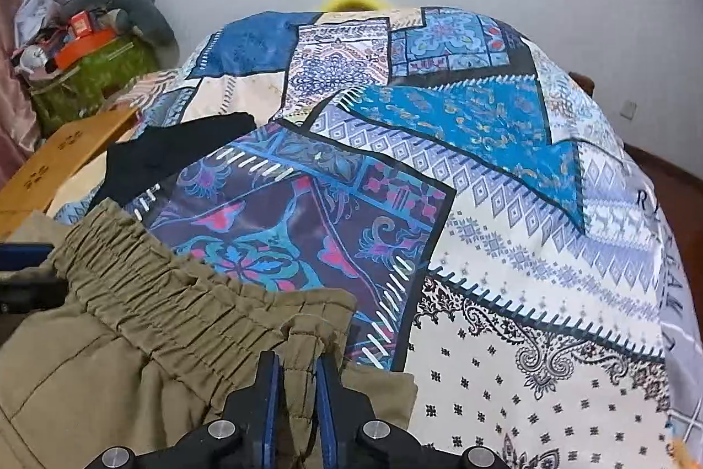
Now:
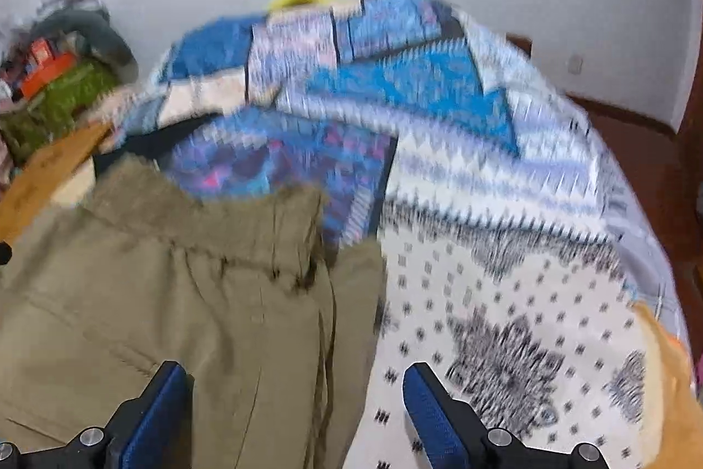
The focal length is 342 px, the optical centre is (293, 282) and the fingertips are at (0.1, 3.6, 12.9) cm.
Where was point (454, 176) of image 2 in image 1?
[512, 250]
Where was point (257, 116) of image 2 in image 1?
[285, 139]
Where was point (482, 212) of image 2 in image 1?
[536, 303]
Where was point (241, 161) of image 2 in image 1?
[257, 195]
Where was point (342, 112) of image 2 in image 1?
[390, 146]
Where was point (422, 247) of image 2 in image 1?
[461, 343]
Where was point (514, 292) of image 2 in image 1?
[553, 414]
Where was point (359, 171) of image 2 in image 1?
[402, 233]
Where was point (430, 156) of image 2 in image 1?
[488, 220]
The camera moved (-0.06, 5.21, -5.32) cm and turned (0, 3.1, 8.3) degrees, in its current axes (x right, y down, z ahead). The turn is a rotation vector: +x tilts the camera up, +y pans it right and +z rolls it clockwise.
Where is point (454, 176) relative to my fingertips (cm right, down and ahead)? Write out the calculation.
In image 1: (512, 250)
Lens distortion: too large to triangulate
Estimated depth ≈ 28.3 cm
Right of the camera ≈ 15.1 cm
Down from the camera ≈ -9.9 cm
From the fingertips = (right, down, depth) − fingertips = (15.1, -9.9, 28.3) − (0.1, 3.6, 12.9) = (15.0, -13.5, 15.4) cm
Is that point where the fingertips would close? no
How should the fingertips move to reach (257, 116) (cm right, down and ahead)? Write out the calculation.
In image 1: (285, 139)
Lens distortion: too large to triangulate
Estimated depth ≈ 29.5 cm
Right of the camera ≈ -3.4 cm
Down from the camera ≈ -15.6 cm
From the fingertips = (right, down, depth) − fingertips = (-3.4, -15.6, 29.5) − (0.1, 3.6, 12.9) = (-3.5, -19.2, 16.6) cm
Is that point where the fingertips would close? no
